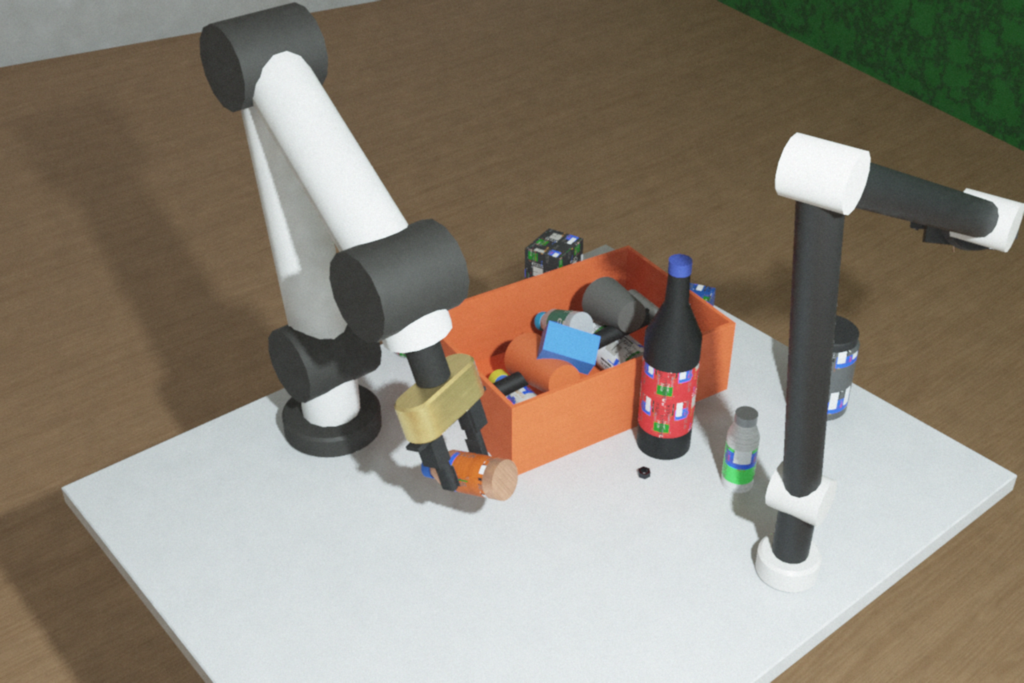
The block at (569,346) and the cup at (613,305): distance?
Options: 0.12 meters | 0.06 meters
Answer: 0.12 meters
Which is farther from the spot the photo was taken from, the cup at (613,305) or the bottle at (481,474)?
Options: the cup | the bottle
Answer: the cup
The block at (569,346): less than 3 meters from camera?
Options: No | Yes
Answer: Yes
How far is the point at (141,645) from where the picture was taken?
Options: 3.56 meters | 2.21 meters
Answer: 2.21 meters
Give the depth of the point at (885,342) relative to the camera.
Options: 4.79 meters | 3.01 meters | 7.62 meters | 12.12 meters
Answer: 3.01 meters
